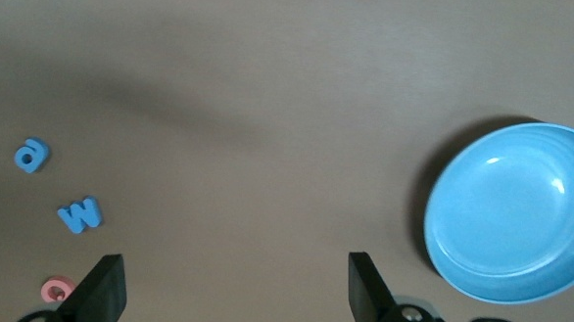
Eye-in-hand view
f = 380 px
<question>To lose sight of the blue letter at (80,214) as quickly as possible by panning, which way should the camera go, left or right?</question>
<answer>right</answer>
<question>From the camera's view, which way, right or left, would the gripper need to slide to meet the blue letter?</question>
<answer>left</answer>
